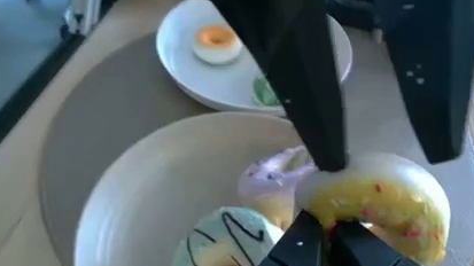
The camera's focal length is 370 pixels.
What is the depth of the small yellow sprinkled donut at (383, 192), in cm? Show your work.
Real size ≈ 4.7 cm
Edge pixels: (311, 173), (449, 225)
Size in pixels = √((449 - 311)² + (225 - 173)²) = 147 px
Distance = focal length · real size / size in pixels = 370 · 4.7 / 147 = 11.8 cm
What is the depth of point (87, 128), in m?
0.314
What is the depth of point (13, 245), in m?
0.248
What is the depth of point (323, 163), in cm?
10.1
